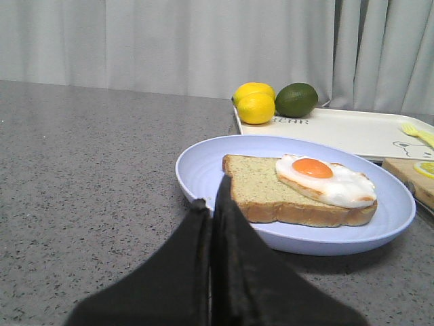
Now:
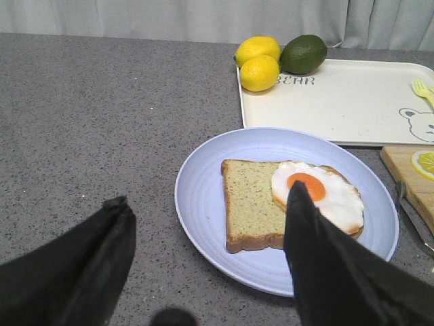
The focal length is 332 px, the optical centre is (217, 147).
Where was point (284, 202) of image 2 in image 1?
[291, 178]
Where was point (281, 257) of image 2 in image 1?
[292, 231]
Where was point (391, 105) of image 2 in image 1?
[385, 139]
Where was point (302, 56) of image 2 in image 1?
[296, 97]
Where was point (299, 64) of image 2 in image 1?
[293, 106]
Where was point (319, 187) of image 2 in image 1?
[326, 169]
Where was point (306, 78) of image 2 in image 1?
[300, 120]
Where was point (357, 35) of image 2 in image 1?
[344, 95]
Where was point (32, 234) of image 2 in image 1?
[14, 204]
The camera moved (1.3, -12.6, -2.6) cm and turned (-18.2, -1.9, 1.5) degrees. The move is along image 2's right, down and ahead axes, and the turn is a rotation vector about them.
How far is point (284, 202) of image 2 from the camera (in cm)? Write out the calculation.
Same point in image 1: (291, 178)
Lens distortion: small
Without the rotation = (291, 178) rotated by (18.2, 1.9, -1.5) degrees = (304, 69)
Disparity in y = 69 - 202 = -133 px
Pixels from centre = 69 - 147 = -78 px
Depth = (focal length * move down - pixels from centre * move ahead) / disparity = (332 * (-12.6) - (-78) * (-2.6)) / (-133) = (-4183.2 - 202.8) / (-133) = -4386 / (-133) = 33.0 cm
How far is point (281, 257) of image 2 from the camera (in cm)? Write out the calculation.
Same point in image 1: (292, 231)
Lens distortion: small
Without the rotation = (292, 231) rotated by (18.2, 1.9, -1.5) degrees = (302, 122)
Disparity in y = 122 - 257 = -135 px
Pixels from centre = 122 - 147 = -25 px
Depth = (focal length * move down - pixels from centre * move ahead) / disparity = (332 * (-12.6) - (-25) * (-2.6)) / (-135) = (-4183.2 - 65) / (-135) = -4248.2 / (-135) = 31.5 cm
